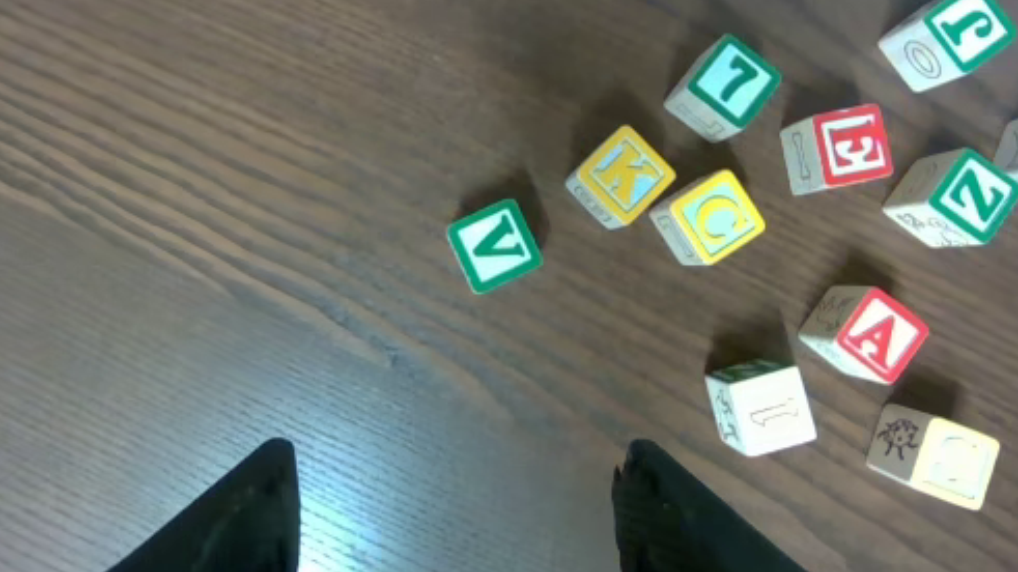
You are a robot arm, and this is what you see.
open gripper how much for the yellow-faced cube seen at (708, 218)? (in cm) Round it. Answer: 4 centimeters
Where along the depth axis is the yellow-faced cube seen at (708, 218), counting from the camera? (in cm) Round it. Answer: 27 centimeters
